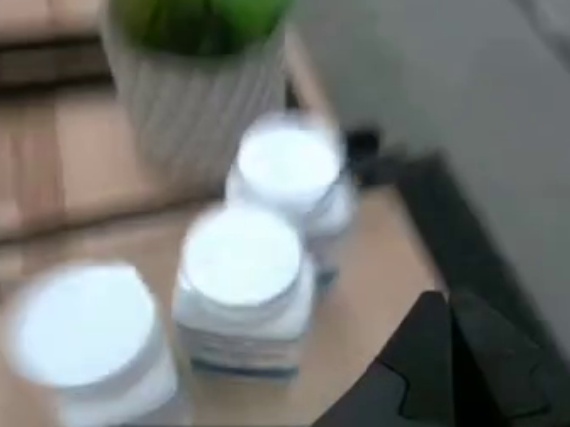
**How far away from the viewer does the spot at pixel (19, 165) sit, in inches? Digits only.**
19.1

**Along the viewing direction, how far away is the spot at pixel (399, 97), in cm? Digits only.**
158.8

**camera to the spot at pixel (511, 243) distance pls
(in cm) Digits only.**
131.7

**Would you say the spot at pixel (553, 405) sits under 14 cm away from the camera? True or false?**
true

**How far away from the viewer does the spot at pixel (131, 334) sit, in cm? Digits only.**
19.2

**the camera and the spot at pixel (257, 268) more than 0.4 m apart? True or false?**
false

